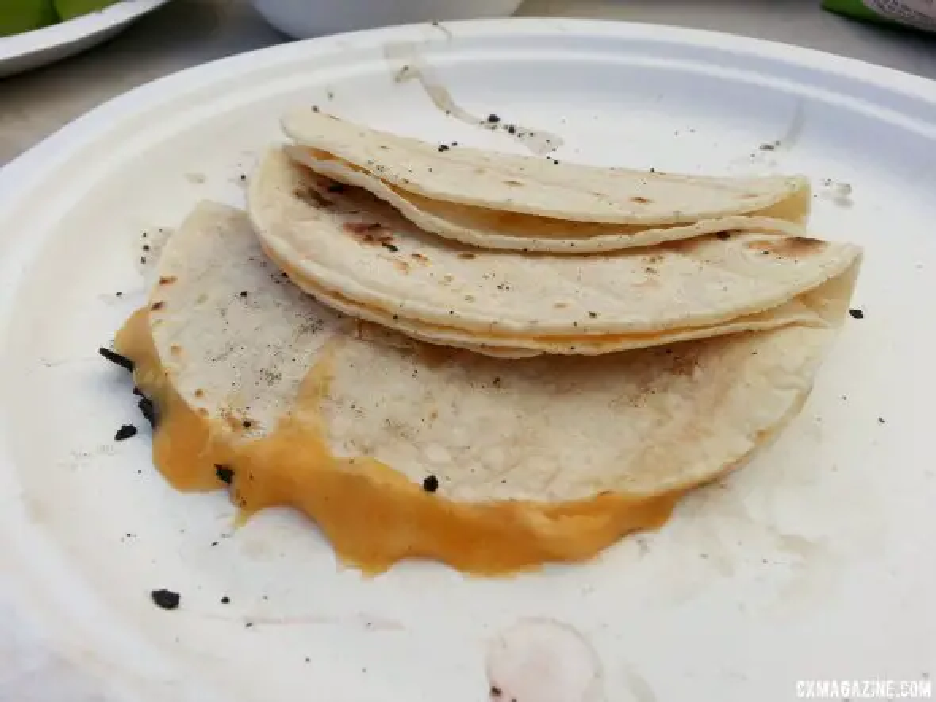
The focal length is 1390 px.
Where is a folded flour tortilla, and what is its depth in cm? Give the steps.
Pixel: (435, 413)
Opposite edges: (137, 375), (746, 458)
Size in the image = sqrt((746 - 137)**2 + (458 - 375)**2) = 615 px
True size ~ 12.8 cm
Distance from the camera = focal length * true size / size in the image = 1390 * 12.8 / 615 = 28.9 cm
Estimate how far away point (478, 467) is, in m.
0.282
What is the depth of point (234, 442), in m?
0.286
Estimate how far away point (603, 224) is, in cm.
31.1
